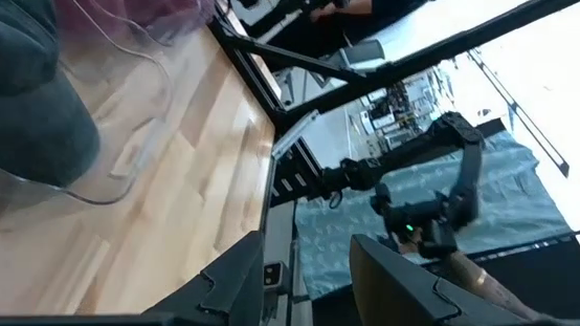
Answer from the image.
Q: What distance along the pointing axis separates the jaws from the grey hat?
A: 139 mm
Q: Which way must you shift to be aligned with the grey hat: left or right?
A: Left
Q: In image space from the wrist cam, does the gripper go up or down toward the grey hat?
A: Up
